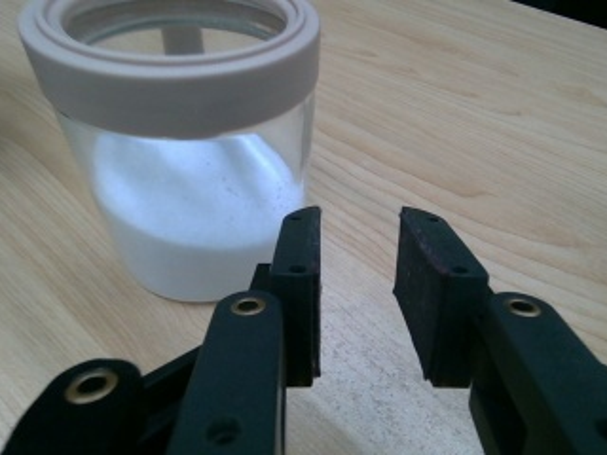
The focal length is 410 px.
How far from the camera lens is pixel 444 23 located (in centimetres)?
36.9

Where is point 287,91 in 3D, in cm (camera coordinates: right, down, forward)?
(-0.4, -3.5, 10.8)

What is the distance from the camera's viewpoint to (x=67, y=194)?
19.5cm

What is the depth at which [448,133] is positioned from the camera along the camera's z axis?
24.5 cm

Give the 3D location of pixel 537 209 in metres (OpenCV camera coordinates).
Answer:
(0.119, -0.009, 0.202)

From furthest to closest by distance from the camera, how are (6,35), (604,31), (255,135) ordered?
(604,31)
(6,35)
(255,135)

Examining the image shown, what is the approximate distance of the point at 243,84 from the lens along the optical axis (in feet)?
0.319

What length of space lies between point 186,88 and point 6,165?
16.5 cm

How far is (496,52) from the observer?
0.332 meters

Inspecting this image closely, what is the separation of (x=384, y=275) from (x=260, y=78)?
0.328ft

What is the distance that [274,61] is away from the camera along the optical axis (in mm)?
100

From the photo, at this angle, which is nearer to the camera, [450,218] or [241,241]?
[241,241]

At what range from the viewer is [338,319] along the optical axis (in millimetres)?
155

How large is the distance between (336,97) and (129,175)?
17.9cm

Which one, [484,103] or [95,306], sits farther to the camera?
[484,103]

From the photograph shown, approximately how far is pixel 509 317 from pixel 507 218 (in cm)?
14.7

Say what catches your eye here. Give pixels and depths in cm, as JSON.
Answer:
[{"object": "jar", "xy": [184, 143], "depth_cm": 10.7}]

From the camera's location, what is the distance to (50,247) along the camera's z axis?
0.568 feet
